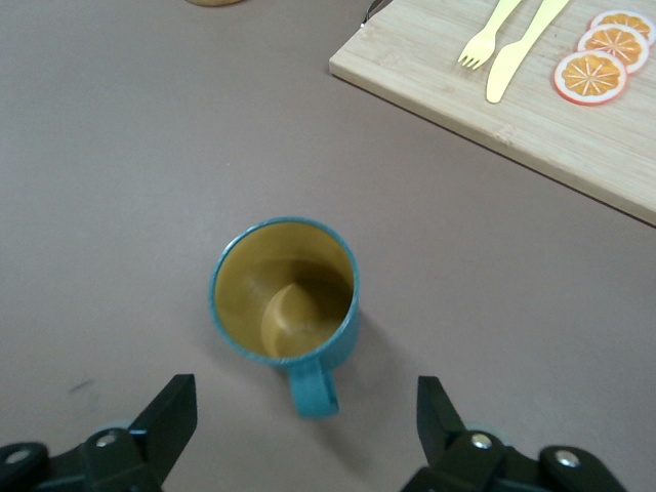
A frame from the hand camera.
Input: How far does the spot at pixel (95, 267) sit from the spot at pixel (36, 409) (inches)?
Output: 4.6 inches
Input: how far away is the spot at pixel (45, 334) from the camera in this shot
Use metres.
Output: 0.321 metres
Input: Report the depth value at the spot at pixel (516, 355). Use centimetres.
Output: 28.0 centimetres
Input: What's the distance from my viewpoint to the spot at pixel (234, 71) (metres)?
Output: 0.430 metres
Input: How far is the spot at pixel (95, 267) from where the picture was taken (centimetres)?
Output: 34.3 centimetres
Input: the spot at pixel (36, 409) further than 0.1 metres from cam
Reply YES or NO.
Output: YES
